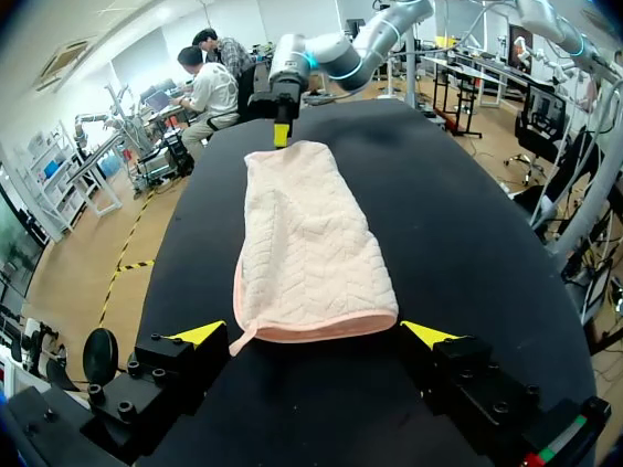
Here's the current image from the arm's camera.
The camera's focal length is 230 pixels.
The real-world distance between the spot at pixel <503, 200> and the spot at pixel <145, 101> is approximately 259.2 centimeters.
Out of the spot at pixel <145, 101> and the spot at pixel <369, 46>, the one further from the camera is the spot at pixel <145, 101>.
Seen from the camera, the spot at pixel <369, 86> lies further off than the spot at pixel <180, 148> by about 124.2 centimeters.
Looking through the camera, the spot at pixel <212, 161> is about 58.5 centimeters away.
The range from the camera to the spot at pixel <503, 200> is 33.1 centimeters.
